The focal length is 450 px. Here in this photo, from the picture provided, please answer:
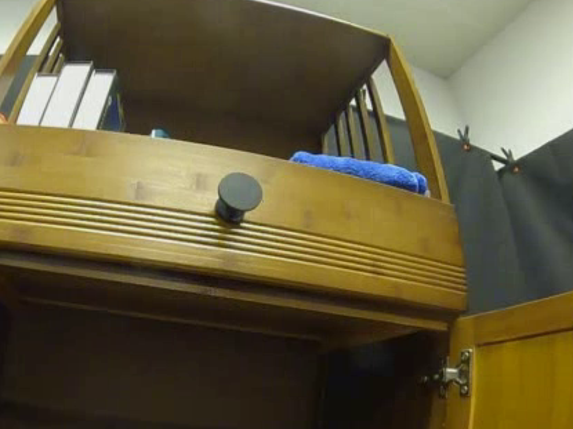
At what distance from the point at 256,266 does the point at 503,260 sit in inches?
38.31

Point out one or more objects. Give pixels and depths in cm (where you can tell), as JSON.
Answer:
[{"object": "dark round knob", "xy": [238, 195], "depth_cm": 38.1}, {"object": "blue cloth", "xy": [362, 171]}, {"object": "double-door shoe cabinet", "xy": [180, 217], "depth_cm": 38.4}]

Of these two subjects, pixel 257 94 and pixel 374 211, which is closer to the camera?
pixel 374 211

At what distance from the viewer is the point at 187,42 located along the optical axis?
704mm

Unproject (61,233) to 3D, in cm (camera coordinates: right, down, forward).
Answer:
(-18.8, 1.4, 33.8)

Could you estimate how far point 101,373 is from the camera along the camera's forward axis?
550 mm

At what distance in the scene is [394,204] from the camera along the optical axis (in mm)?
477

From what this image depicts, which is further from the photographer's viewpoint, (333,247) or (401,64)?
(401,64)

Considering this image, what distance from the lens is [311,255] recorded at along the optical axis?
16.07 inches

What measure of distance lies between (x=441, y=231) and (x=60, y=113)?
0.476 metres

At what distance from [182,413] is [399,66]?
0.702m

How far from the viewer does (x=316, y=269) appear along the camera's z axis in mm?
403

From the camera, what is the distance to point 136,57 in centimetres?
72.0

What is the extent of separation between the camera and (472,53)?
209.4 cm

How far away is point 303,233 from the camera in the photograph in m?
0.417

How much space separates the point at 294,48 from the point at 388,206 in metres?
0.414

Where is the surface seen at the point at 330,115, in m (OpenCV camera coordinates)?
(0.098, -0.227, 0.878)

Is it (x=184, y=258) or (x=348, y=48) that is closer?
(x=184, y=258)
